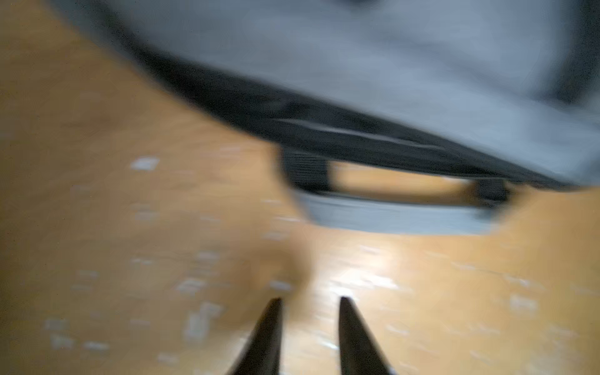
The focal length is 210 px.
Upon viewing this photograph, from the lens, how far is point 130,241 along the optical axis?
101 millimetres

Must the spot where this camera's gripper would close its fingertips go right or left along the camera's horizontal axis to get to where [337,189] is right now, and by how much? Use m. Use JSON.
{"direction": "right", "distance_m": 0.021}

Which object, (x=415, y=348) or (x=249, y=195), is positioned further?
(x=415, y=348)

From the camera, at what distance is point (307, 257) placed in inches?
4.74

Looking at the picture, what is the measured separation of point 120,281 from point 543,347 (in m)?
0.29

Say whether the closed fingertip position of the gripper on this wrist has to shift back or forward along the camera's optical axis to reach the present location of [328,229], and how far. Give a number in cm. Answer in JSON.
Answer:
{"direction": "forward", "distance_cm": 2.8}

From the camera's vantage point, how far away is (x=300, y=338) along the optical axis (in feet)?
0.39

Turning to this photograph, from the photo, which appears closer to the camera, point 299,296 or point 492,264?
point 299,296

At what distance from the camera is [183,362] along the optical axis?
0.347ft

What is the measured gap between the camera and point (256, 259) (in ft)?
0.38

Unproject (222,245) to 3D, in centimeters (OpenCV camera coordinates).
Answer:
(-4.1, 2.9, 11.0)

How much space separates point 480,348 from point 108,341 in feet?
0.75

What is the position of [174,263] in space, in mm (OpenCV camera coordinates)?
(-64, 37, 105)

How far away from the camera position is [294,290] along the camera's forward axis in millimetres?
119

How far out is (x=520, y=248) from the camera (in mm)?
157

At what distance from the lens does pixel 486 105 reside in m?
0.12

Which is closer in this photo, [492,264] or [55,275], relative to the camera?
[55,275]

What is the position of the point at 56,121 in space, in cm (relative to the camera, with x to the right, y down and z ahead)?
(-11.2, -2.8, 9.5)

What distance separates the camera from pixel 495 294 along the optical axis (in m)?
0.15

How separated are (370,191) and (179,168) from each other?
106 mm

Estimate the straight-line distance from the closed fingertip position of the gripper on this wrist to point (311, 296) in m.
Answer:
0.03

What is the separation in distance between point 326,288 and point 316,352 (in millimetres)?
34

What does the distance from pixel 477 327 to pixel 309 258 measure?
135mm

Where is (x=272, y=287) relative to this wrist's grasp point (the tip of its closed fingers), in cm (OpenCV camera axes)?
(-1.6, 0.2, 2.1)

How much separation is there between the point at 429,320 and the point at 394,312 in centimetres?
2.8
